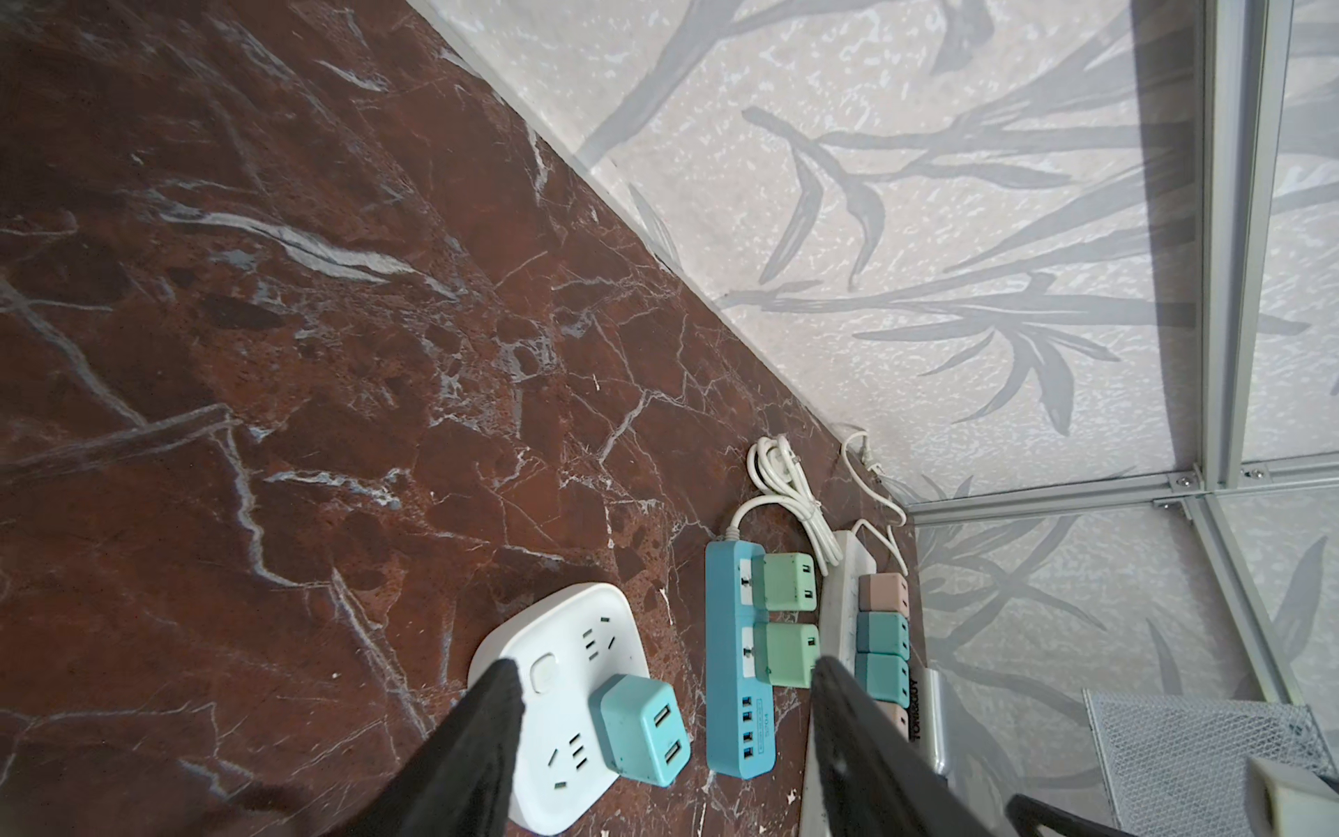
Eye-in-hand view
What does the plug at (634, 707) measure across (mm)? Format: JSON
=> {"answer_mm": 48}
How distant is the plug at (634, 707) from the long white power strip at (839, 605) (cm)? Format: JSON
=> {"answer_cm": 35}
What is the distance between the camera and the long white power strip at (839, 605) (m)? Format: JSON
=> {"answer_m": 0.52}
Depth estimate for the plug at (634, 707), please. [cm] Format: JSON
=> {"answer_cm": 24}
